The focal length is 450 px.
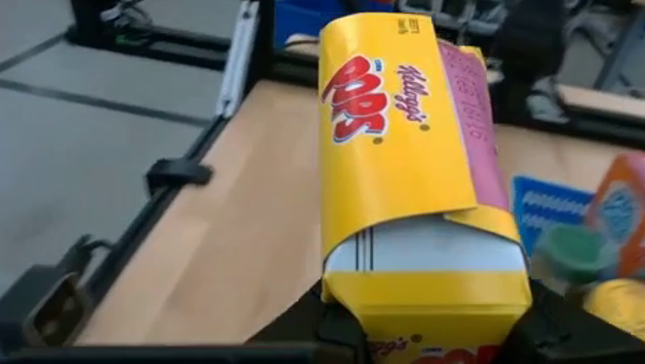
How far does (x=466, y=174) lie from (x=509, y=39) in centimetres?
55.6

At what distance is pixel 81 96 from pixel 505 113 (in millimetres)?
2056

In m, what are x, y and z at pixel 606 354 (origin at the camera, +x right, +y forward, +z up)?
(0.029, 0.042, -0.017)

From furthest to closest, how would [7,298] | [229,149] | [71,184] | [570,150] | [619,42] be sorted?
[619,42] > [71,184] > [570,150] > [229,149] > [7,298]

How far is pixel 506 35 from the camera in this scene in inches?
21.58

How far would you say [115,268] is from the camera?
371mm

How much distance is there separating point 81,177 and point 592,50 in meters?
3.378

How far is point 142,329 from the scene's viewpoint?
332 mm

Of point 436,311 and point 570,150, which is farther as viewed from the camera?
point 570,150

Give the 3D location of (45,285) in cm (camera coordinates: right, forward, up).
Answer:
(-16.9, 29.2, -6.3)

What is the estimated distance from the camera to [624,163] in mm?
346

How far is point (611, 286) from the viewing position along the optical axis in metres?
0.247

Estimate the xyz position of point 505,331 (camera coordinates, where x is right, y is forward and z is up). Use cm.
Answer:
(2.8, 6.6, -2.3)

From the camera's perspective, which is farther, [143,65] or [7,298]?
[143,65]

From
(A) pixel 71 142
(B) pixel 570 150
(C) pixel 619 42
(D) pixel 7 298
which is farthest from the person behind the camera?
(C) pixel 619 42

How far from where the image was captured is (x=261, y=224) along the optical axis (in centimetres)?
42.3

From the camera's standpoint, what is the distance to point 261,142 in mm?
526

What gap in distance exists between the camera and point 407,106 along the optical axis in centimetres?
8.0

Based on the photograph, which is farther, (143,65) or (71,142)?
(143,65)

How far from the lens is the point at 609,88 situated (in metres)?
2.289

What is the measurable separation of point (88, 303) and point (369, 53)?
313mm

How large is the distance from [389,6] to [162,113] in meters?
1.301

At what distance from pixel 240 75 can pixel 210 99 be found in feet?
5.749
